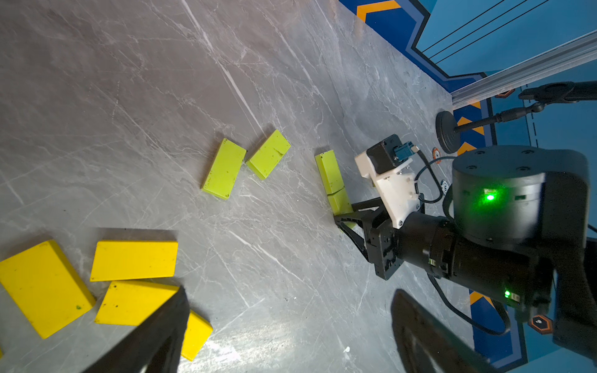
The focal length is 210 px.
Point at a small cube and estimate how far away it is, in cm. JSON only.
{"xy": [200, 329], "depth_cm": 20.2}
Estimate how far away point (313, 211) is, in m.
0.311
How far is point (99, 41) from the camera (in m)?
0.200
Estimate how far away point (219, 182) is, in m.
0.230
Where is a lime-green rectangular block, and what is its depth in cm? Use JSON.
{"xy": [326, 161], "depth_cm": 31.9}
